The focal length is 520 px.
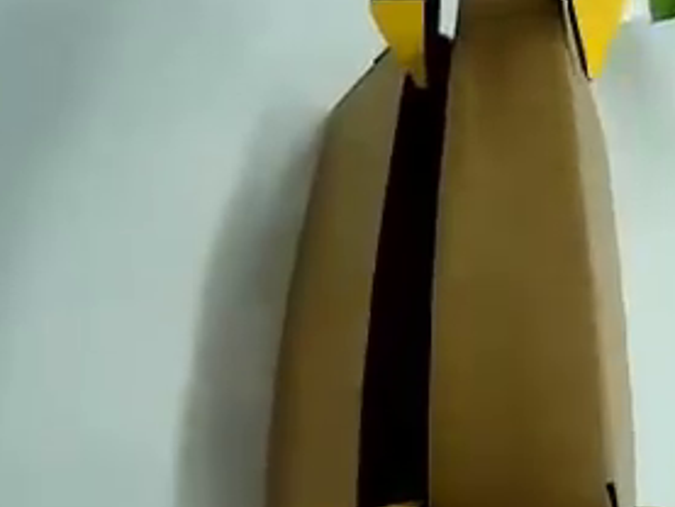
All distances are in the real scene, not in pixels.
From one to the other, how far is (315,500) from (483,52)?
17.2cm

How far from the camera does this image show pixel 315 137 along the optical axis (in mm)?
307

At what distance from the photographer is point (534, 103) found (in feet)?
0.481

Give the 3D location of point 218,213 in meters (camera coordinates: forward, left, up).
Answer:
(0.260, 0.062, 0.020)

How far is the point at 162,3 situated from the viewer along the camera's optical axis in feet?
0.923

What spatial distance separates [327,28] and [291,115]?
9.0cm

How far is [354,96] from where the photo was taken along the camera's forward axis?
279mm

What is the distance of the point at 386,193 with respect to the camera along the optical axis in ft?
0.638

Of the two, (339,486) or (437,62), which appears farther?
(437,62)

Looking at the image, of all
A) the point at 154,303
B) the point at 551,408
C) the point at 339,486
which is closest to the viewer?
the point at 551,408

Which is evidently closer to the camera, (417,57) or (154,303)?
(417,57)

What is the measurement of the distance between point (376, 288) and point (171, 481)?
0.409 feet

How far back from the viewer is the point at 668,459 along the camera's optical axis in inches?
14.64

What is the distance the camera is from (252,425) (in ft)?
0.752

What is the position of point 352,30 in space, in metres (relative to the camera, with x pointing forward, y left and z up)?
(0.357, -0.002, 0.163)

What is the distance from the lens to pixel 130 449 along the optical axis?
198mm

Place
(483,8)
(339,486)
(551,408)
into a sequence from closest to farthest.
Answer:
(551,408), (339,486), (483,8)

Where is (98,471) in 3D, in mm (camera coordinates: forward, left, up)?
(188, 107, -85)

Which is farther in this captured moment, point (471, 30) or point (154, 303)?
point (154, 303)

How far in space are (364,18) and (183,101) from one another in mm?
170

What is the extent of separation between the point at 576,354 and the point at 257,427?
6.57 inches

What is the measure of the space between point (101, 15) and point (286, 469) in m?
0.261

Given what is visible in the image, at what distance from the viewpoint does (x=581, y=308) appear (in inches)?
4.21
